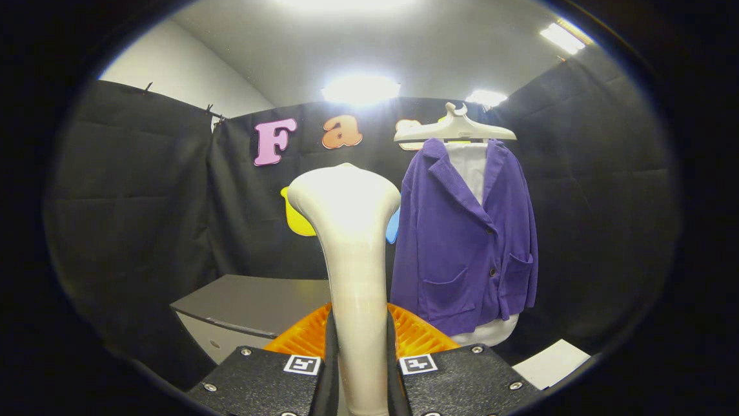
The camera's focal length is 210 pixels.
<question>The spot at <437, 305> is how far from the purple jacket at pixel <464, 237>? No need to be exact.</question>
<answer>Around 214 mm, point to point.</answer>
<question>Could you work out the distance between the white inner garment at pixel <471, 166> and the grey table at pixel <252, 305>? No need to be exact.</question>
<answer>~699 mm</answer>
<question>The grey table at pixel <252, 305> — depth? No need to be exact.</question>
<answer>Depth: 407 mm.</answer>
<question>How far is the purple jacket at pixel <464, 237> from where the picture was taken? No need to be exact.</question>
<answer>486 mm from the camera.</answer>
